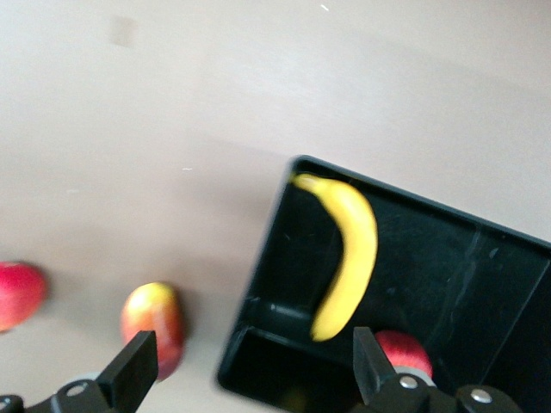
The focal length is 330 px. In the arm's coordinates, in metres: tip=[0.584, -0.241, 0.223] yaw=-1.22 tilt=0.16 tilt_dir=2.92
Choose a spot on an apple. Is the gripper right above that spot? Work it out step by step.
Apple: pixel (21, 281)
Spot straight below the gripper: (286, 220)
Offset right in the image ~ -0.312 m
Offset up in the image ~ -0.068 m
Image right, in the arm's axes = (cos(yaw), sin(yaw)) = (cos(-1.22), sin(-1.22)) = (0.344, -0.939)
Image up, in the arm's axes = (-sin(yaw), cos(yaw)) = (0.939, 0.344)
Move = offset right * image right + offset up * image up = -0.312 * (0.344, -0.939) + (-0.068) * (0.939, 0.344) = (-0.171, 0.270) m
New position = tip + move = (0.584, -0.241) + (-0.171, 0.270) = (0.413, 0.029) m
Distance to move = sqrt((-0.171)**2 + 0.270**2) = 0.320 m
Lined up (within 0.02 m)? 0.320 >= 0.02, so no
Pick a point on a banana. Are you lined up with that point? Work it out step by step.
Banana: pixel (350, 211)
Spot straight below the gripper: (286, 220)
Offset right in the image ~ 0.070 m
Offset up in the image ~ 0.019 m
Image right, in the arm's axes = (cos(yaw), sin(yaw)) = (cos(-1.22), sin(-1.22)) = (0.344, -0.939)
Image up, in the arm's axes = (-sin(yaw), cos(yaw)) = (0.939, 0.344)
Move = offset right * image right + offset up * image up = 0.070 * (0.344, -0.939) + 0.019 * (0.939, 0.344) = (0.042, -0.059) m
New position = tip + move = (0.584, -0.241) + (0.042, -0.059) = (0.626, -0.300) m
Distance to move = sqrt(0.042**2 + (-0.059)**2) = 0.072 m
Lined up (within 0.02 m)? 0.072 >= 0.02, so no
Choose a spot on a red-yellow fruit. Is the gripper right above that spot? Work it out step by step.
Red-yellow fruit: pixel (151, 307)
Spot straight below the gripper: (286, 220)
Offset right in the image ~ -0.151 m
Offset up in the image ~ -0.093 m
Image right, in the arm's axes = (cos(yaw), sin(yaw)) = (cos(-1.22), sin(-1.22)) = (0.344, -0.939)
Image up, in the arm's axes = (-sin(yaw), cos(yaw)) = (0.939, 0.344)
Move = offset right * image right + offset up * image up = -0.151 * (0.344, -0.939) + (-0.093) * (0.939, 0.344) = (-0.139, 0.110) m
New position = tip + move = (0.584, -0.241) + (-0.139, 0.110) = (0.445, -0.131) m
Distance to move = sqrt((-0.139)**2 + 0.110**2) = 0.177 m
Lined up (within 0.02 m)? 0.177 >= 0.02, so no
